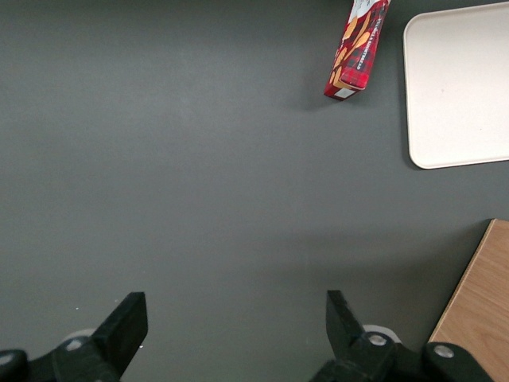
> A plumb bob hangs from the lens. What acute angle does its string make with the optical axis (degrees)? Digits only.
6
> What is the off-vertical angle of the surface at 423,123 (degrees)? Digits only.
89
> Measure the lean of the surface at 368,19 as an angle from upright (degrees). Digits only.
7
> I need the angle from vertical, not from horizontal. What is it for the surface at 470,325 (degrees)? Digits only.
13
